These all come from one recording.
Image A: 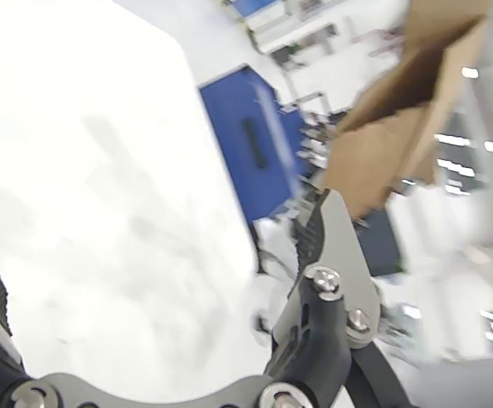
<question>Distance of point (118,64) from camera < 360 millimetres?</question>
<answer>No.</answer>
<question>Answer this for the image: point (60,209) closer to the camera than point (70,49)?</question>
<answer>Yes.</answer>
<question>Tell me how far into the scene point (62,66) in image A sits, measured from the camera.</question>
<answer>357 millimetres.</answer>
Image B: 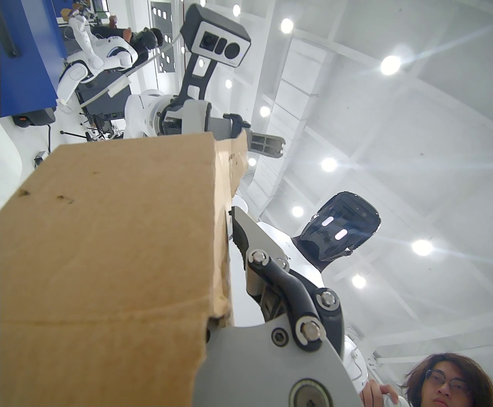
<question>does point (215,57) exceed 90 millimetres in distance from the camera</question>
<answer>Yes.</answer>
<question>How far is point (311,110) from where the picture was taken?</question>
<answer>5225 millimetres.</answer>
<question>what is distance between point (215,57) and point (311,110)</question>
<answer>6075 millimetres.</answer>
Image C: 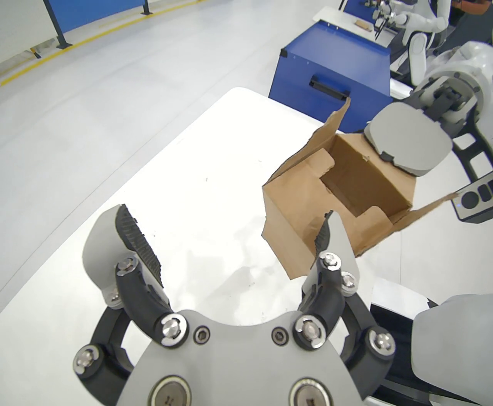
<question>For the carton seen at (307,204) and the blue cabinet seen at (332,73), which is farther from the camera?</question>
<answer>The blue cabinet.</answer>
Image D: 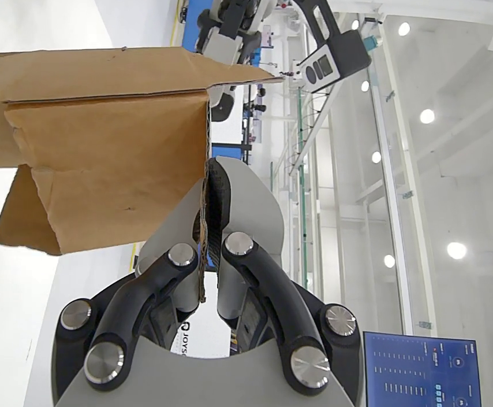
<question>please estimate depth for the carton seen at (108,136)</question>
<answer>104 millimetres.</answer>
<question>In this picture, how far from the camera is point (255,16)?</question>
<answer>187 millimetres.</answer>
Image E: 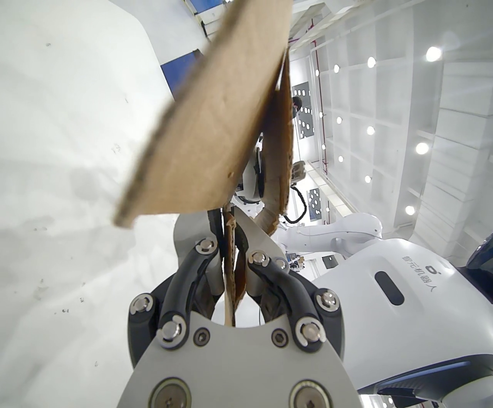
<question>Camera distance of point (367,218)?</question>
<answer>535 millimetres.</answer>
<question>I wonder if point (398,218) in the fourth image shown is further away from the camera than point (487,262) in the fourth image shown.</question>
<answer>Yes.</answer>
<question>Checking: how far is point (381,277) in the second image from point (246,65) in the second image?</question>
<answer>7803 millimetres.</answer>
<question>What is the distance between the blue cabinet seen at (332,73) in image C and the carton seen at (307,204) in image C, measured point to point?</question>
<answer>676 millimetres.</answer>
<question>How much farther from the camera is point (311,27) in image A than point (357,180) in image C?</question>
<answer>6524 millimetres.</answer>
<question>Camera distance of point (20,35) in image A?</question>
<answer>301 millimetres.</answer>
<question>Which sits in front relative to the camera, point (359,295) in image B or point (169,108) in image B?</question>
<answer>Point (169,108) in image B.</answer>
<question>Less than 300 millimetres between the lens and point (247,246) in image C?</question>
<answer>No.</answer>
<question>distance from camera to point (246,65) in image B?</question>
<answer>5825 millimetres.</answer>
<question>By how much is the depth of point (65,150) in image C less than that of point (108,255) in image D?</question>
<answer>863 millimetres.</answer>
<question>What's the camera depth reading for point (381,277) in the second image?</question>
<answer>5249 millimetres.</answer>
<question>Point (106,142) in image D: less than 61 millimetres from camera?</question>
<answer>No.</answer>
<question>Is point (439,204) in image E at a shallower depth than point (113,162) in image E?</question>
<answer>No.</answer>
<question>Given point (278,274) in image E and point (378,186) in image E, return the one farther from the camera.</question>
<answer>Point (378,186) in image E.</answer>
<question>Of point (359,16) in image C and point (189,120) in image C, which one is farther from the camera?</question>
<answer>Point (359,16) in image C.</answer>
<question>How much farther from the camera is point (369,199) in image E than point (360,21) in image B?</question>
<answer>2702 millimetres.</answer>
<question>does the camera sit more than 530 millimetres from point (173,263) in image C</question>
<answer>No.</answer>
